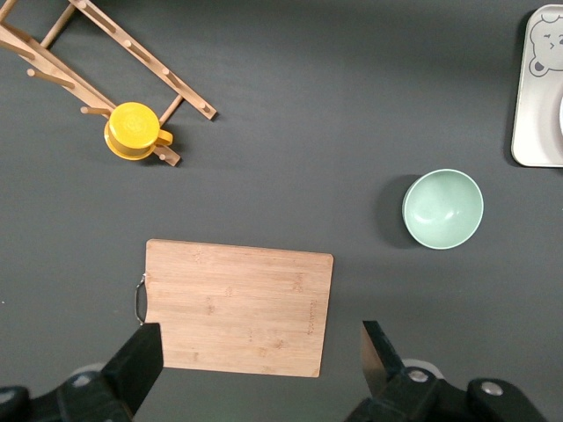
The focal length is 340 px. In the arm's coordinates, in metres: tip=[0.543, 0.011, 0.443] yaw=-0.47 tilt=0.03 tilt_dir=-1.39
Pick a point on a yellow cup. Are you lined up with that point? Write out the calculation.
Yellow cup: pixel (134, 132)
Going straight down, the gripper lands at: (273, 220)
Gap right in the picture: about -0.193 m
Gap up in the picture: about 0.144 m
Picture right, in the arm's axes = (cos(yaw), sin(yaw)) = (cos(-0.47), sin(-0.47)) = (0.892, -0.453)
Picture up, in the arm's axes = (-sin(yaw), cos(yaw)) = (0.453, 0.892)
Move = gap right * picture right + gap up * picture up = -0.193 * (0.892, -0.453) + 0.144 * (0.453, 0.892) = (-0.107, 0.216) m
New position = tip + move = (0.543, 0.011) + (-0.107, 0.216) = (0.436, 0.227) m
Distance to move = sqrt((-0.107)^2 + 0.216^2) = 0.241 m
Lined up (within 0.02 m)? 0.241 >= 0.02, so no
